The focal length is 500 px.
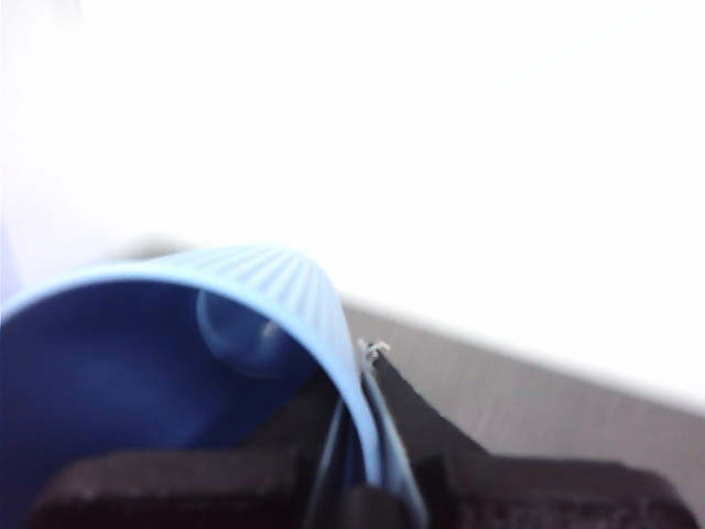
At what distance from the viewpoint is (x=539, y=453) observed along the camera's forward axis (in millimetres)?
708

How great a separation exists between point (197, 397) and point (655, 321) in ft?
2.589

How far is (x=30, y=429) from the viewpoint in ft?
0.416

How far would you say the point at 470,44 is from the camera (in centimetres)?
69.6

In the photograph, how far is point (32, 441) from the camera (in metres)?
0.127

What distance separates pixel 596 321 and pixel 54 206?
4.066 feet

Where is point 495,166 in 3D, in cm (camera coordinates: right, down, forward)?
(20.6, -14.8, 76.7)

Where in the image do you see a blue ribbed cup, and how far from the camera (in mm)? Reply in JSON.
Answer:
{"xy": [166, 365], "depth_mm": 179}

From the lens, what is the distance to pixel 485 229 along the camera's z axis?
2.706 ft

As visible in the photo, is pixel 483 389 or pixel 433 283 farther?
pixel 433 283

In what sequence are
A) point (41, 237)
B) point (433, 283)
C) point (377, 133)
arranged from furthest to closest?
point (41, 237)
point (433, 283)
point (377, 133)

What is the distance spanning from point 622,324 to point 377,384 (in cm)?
81.4

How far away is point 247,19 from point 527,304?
26.05 inches

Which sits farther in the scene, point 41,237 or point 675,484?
point 41,237

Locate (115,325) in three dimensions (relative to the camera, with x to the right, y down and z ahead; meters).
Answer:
(-0.077, 0.020, 0.156)

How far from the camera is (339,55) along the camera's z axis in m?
0.774

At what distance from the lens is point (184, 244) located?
113.7 cm

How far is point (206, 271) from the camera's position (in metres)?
0.106
